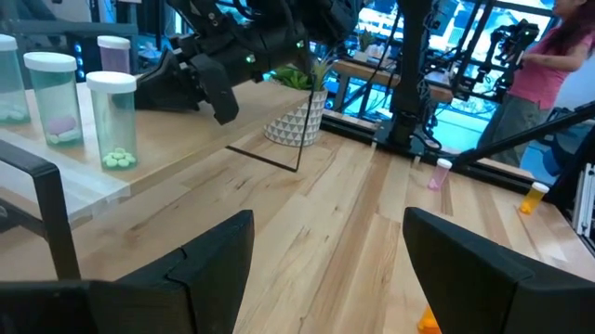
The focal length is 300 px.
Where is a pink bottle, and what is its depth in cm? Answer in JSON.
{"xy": [442, 166], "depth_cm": 59.6}
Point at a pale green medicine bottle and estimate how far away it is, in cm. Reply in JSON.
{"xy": [112, 84], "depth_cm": 18.2}
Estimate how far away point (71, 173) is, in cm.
19.3
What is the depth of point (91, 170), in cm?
20.0
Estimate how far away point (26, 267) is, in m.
0.290
